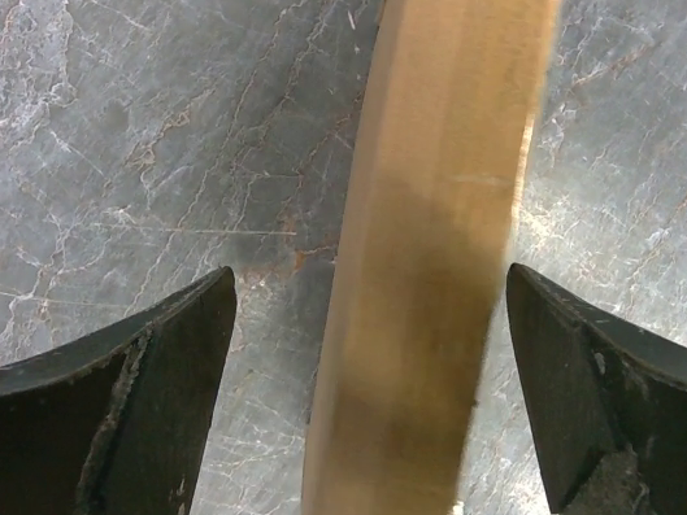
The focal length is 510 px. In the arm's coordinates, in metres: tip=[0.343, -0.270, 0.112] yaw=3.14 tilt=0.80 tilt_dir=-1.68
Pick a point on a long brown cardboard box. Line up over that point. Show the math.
Long brown cardboard box: at (460, 62)
Going straight down, the gripper lands at: (368, 280)
Gap right in the image ≈ 0.017 m
Gap up in the image ≈ 0.055 m
Image right, in the arm's axes = (cos(yaw), sin(yaw)) = (cos(3.14), sin(3.14)) = (-1.000, 0.002)
Image up, in the arm's axes = (-sin(yaw), cos(yaw)) = (-0.002, -1.000)
Move = gap right × image right + gap up × image up = 0.017 × (-1.000, 0.002) + 0.055 × (-0.002, -1.000) = (-0.017, -0.055) m
New position = tip + move = (0.343, -0.270) + (-0.017, -0.055) = (0.326, -0.325) m
Distance to move = √((-0.017)² + (-0.055)²) = 0.058 m
Lined up before moving (within 0.02 m)? 0.058 ≥ 0.02, so no
